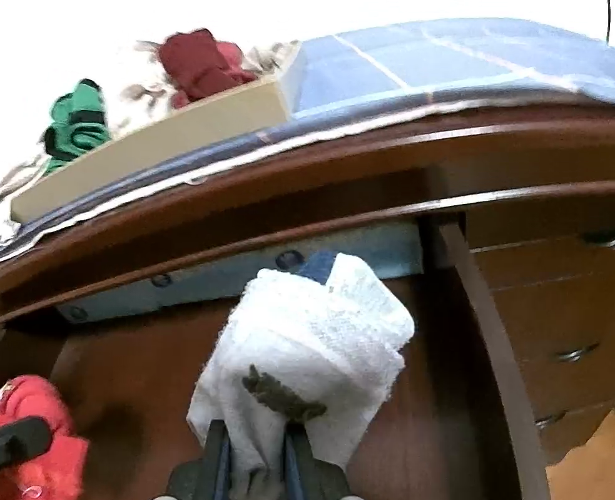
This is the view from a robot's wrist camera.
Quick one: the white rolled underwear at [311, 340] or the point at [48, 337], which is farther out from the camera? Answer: the point at [48, 337]
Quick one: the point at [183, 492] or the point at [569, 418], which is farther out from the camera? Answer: the point at [569, 418]
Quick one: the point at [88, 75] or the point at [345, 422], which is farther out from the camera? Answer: the point at [88, 75]
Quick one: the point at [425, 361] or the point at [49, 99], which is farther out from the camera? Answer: the point at [49, 99]
